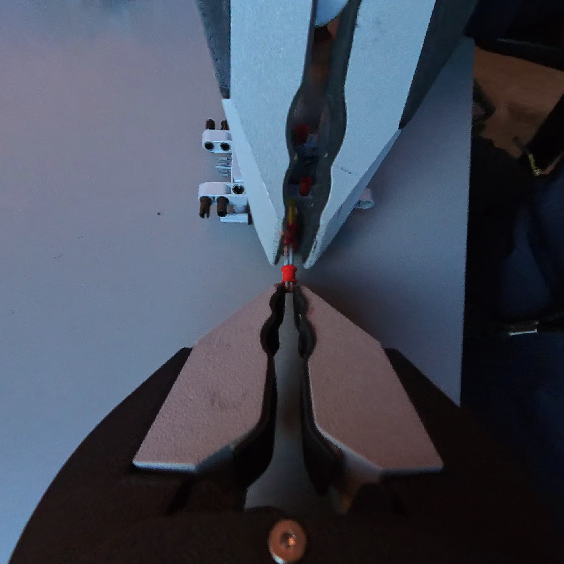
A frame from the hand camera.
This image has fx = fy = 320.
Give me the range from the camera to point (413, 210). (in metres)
Approximately 0.192 m
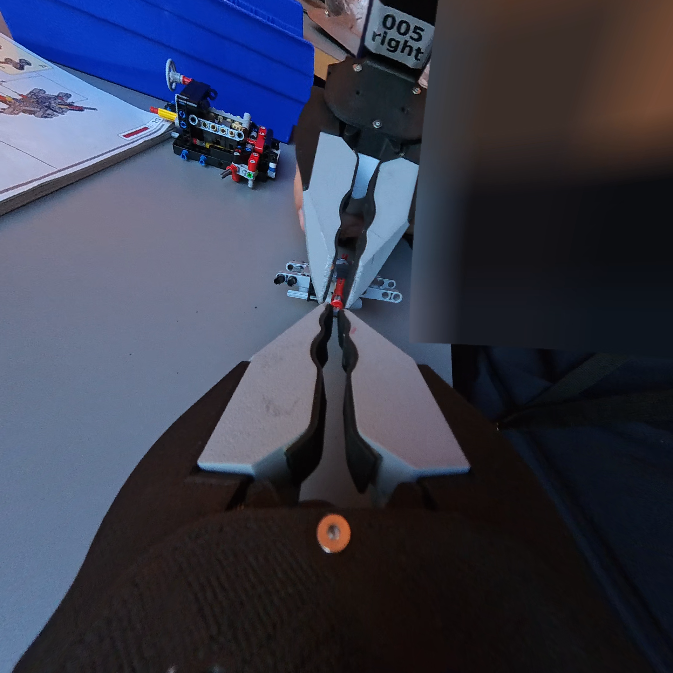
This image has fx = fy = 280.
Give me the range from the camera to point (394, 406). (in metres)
Approximately 0.080 m
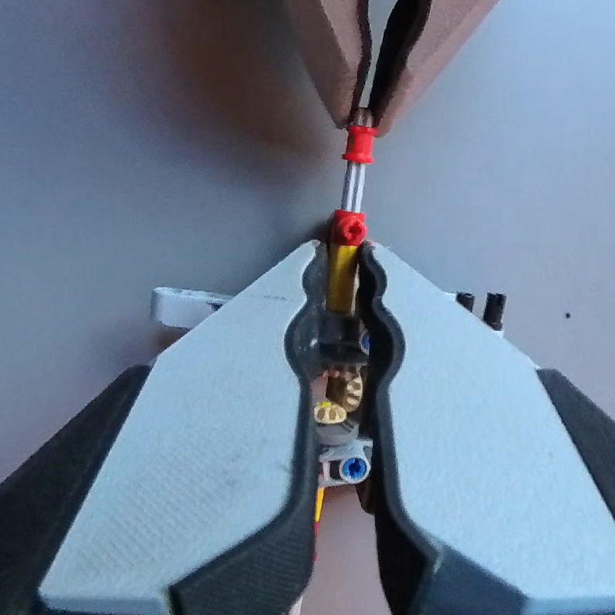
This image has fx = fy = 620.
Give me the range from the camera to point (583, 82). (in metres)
Approximately 0.158 m
